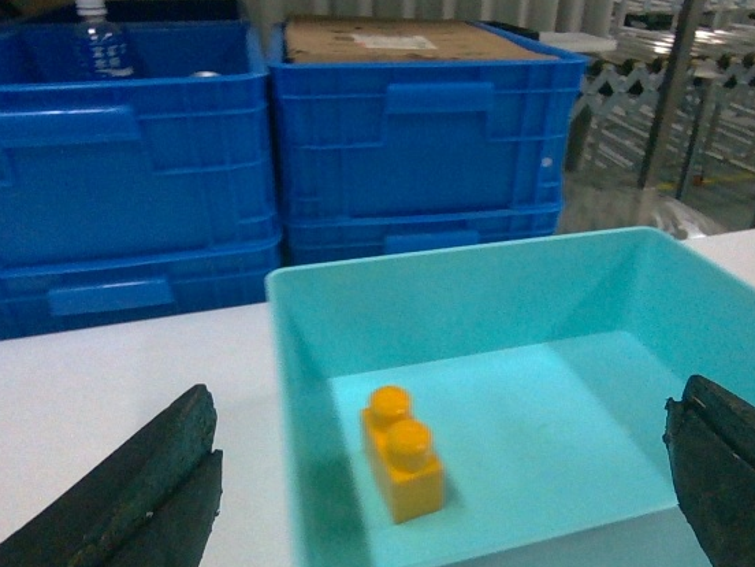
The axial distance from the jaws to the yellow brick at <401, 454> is 5.4 in.
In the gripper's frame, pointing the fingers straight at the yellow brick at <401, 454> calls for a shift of 0.2 in to the left and 6.5 in down.
